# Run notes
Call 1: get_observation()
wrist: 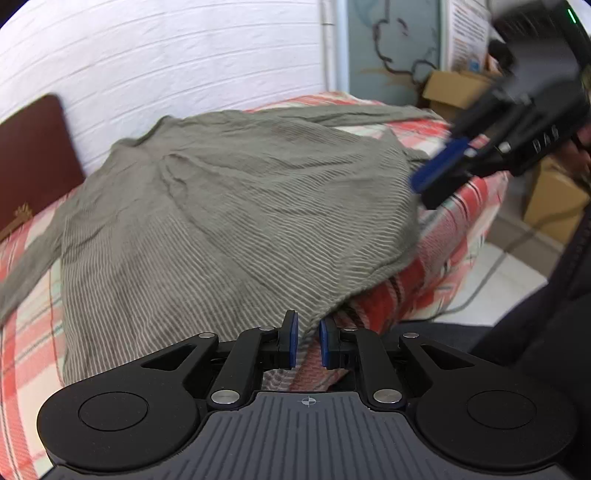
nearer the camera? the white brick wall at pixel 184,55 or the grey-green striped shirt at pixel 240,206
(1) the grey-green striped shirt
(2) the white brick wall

1

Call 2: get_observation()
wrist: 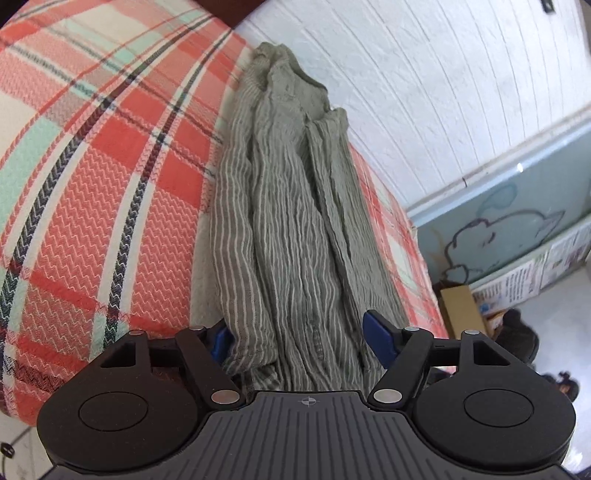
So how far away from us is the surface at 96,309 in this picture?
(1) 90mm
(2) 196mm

1

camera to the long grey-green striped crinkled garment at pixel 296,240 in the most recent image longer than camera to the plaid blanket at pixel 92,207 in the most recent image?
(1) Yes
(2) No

1

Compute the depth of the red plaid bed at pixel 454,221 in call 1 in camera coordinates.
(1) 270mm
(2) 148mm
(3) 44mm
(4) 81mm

1

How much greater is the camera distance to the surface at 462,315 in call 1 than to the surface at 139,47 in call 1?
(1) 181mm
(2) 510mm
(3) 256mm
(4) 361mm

2

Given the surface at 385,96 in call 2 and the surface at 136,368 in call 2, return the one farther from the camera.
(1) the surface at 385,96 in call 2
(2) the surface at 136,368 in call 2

1

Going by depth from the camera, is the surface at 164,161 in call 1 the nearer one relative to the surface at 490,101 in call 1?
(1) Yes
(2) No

2

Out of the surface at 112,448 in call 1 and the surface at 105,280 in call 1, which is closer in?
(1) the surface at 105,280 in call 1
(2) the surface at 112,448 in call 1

2

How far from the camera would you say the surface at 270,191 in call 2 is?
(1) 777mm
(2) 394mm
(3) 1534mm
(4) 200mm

4

